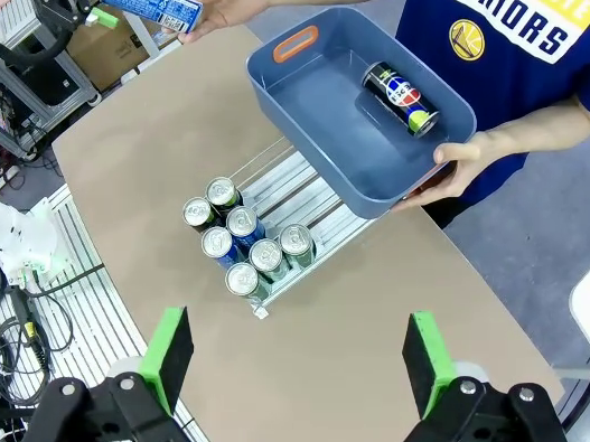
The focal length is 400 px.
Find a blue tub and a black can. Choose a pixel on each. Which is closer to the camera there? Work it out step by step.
Blue tub: pixel (306, 74), depth ≈ 60.5 cm
Black can: pixel (383, 80), depth ≈ 53.7 cm
Comparison: 53.7 < 60.5
Closer: black can
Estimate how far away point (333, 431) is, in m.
0.650
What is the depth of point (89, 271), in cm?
91.2
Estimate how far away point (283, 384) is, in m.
0.689
